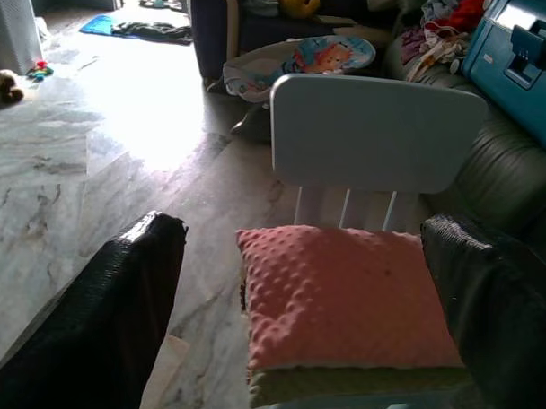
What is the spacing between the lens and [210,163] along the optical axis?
143.7 centimetres

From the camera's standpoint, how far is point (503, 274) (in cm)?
6.9

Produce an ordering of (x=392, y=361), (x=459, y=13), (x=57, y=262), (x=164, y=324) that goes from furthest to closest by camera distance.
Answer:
(x=459, y=13)
(x=57, y=262)
(x=392, y=361)
(x=164, y=324)

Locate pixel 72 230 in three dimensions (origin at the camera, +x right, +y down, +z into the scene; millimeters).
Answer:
(-607, 77, 1117)

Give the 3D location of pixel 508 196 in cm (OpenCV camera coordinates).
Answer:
(58.6, -1.9, 89.8)

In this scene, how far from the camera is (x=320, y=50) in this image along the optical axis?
1719mm

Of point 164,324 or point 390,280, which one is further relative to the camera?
point 390,280

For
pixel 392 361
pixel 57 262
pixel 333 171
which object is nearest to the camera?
pixel 392 361

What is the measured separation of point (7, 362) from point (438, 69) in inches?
59.76

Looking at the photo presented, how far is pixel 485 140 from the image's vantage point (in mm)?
1016

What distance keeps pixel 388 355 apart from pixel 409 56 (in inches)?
51.22

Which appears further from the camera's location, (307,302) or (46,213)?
(46,213)

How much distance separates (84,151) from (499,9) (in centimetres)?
148.5

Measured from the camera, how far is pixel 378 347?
0.512 m

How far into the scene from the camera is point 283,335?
50.0 centimetres

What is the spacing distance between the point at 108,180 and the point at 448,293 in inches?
53.65

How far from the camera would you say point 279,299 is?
21.15 inches

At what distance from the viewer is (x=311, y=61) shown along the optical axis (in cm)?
171.5

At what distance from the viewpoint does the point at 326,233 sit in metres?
0.623

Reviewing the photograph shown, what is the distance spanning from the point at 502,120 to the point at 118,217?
1188 millimetres

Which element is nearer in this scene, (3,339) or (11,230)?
(3,339)

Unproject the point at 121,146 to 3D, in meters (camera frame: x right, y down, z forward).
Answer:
(-0.595, -0.229, 1.450)

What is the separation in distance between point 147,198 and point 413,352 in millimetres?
993
